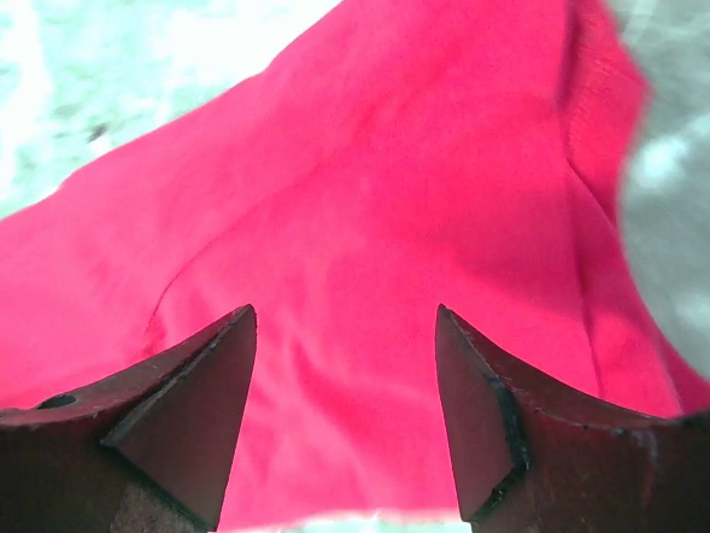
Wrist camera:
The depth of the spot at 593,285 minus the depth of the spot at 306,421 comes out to -5.8 cm.
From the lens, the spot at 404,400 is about 22.4 cm away.
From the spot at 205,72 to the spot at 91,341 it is 17.1 cm.
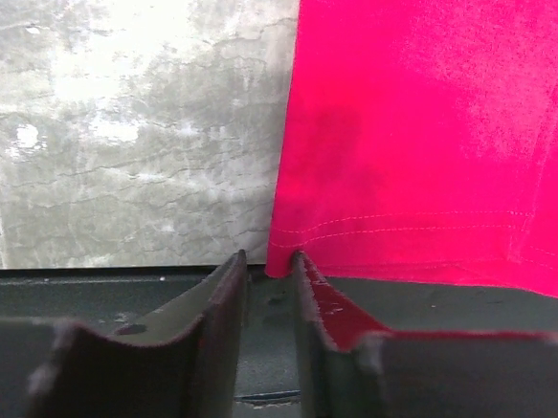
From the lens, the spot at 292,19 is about 12.1 cm away.
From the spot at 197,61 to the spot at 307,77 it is 3.6 cm.
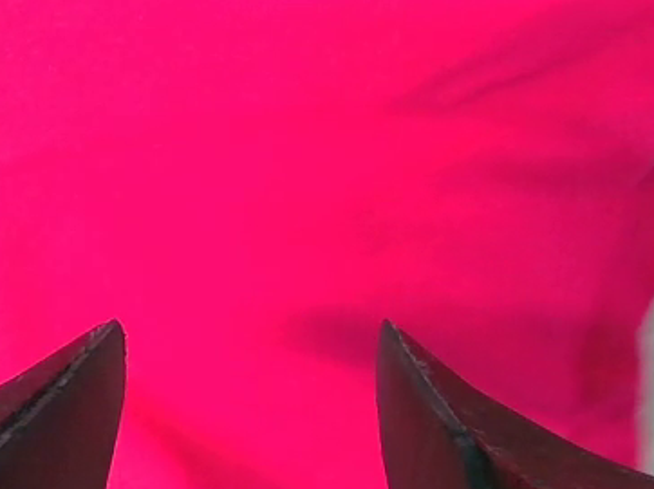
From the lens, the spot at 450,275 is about 20.7 cm away.
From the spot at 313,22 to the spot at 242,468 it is 13.6 cm.
